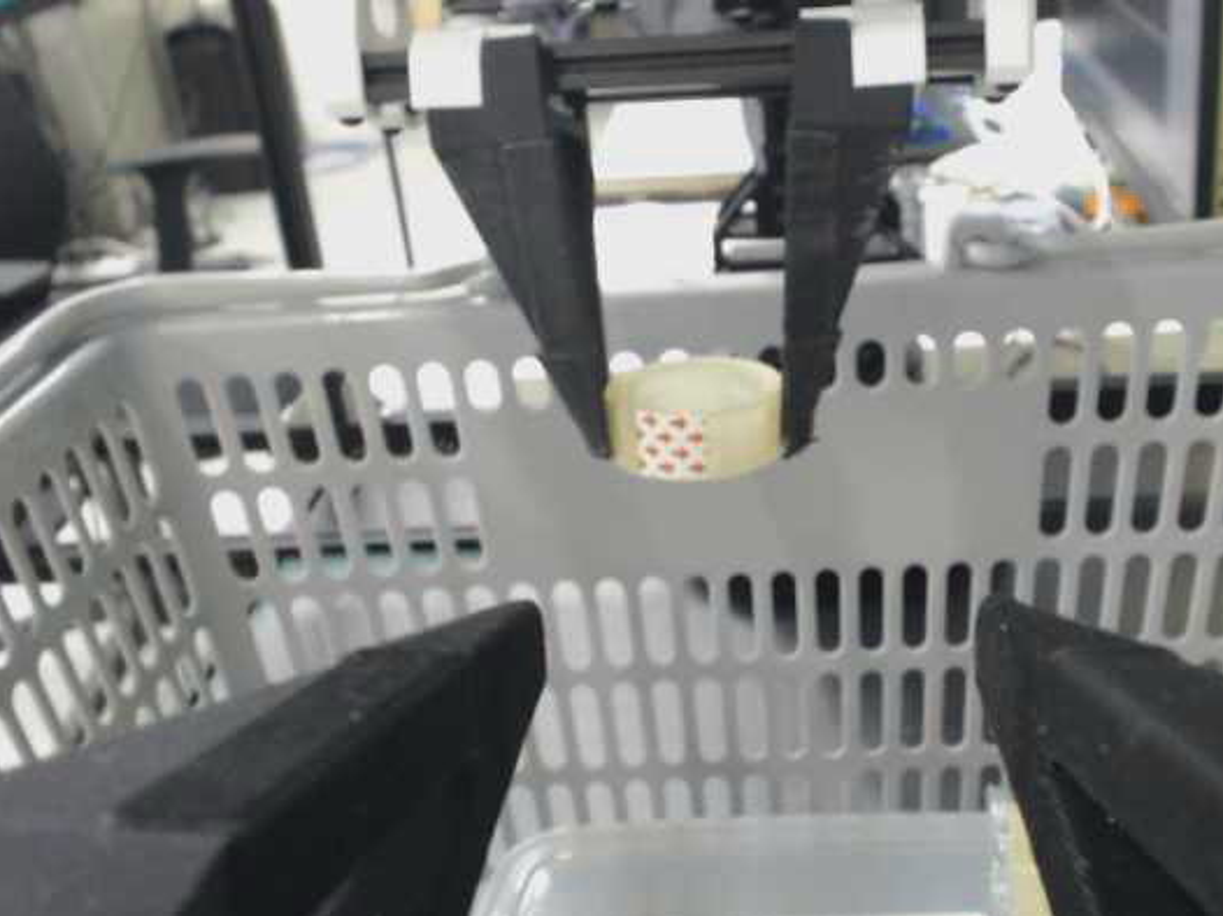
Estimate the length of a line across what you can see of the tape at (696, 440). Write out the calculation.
True span ≈ 3.1 cm
Edge pixels: (610, 417), (780, 417)
Span in pixels = 780 - 610 = 170 px
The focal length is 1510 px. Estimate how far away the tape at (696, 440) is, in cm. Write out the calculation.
Distance = focal length · true span / span in pixels = 1510 · 3.1 / 170 = 27.5 cm
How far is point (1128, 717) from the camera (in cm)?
11.0
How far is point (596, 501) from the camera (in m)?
0.391
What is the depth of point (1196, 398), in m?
0.356
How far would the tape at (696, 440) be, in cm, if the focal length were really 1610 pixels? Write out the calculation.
Distance = focal length · true span / span in pixels = 1610 · 3.1 / 170 = 29.4 cm
